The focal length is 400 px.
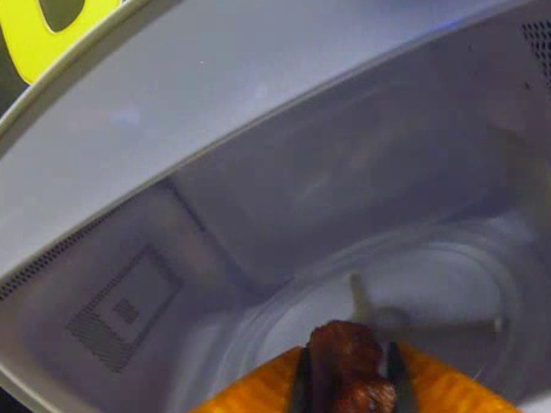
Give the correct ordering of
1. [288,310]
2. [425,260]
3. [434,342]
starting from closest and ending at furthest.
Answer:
1. [434,342]
2. [425,260]
3. [288,310]

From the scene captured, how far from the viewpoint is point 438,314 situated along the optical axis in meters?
0.209

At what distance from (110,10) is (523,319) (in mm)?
618

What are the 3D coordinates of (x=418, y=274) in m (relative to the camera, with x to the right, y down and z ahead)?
(0.095, 0.054, 0.250)

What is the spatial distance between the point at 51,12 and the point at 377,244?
2.073ft

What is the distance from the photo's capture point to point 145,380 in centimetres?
23.7

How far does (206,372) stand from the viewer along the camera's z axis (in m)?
0.266

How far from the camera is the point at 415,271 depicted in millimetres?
256

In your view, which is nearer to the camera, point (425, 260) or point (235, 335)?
point (425, 260)

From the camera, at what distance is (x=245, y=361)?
0.264 meters

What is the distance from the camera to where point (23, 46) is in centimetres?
52.7

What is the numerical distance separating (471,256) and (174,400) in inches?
9.06

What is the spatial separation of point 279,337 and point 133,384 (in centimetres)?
11.2

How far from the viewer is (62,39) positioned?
0.505 metres

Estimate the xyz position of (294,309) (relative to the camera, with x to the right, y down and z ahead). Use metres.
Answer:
(0.012, 0.092, 0.298)

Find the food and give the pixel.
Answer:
(349, 389)

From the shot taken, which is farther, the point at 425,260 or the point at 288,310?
the point at 288,310

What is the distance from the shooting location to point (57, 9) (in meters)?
0.490

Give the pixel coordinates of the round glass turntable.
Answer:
(459, 304)
